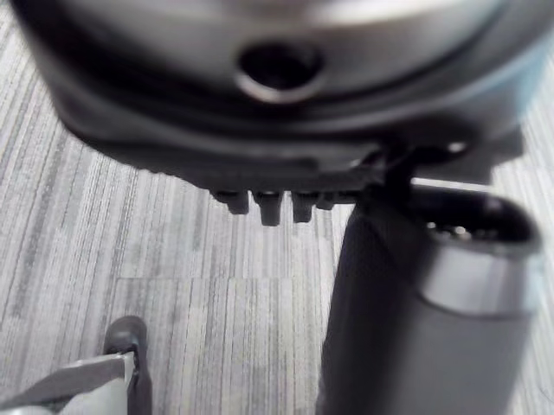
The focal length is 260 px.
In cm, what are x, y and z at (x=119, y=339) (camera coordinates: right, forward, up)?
(-25.7, 39.8, -17.6)

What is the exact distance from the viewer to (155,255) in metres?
0.483

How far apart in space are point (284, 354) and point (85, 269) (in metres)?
0.397

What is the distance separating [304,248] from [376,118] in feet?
1.765

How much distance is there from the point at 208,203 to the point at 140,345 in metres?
0.269

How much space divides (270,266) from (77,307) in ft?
1.111

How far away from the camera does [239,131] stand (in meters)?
0.045

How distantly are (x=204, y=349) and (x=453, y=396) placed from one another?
20.21 inches

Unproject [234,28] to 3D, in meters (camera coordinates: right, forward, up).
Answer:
(-0.008, 0.038, 0.029)

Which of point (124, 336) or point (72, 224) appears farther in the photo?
point (72, 224)

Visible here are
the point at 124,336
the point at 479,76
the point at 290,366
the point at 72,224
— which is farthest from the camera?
the point at 290,366

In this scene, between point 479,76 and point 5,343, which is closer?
point 479,76

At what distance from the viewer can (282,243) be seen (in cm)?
56.2

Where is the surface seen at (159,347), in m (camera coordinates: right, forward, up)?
(-0.227, 0.460, -0.218)

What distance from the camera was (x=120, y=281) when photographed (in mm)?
461

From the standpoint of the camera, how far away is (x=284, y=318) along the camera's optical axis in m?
0.534

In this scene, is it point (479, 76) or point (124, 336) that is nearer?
point (479, 76)

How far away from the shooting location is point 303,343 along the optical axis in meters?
0.538

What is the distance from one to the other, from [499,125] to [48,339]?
1.973ft

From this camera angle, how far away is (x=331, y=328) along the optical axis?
62mm

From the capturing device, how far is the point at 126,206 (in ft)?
1.585

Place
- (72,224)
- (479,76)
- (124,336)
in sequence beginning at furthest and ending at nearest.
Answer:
(72,224) > (124,336) > (479,76)

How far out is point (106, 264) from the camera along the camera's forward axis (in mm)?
459
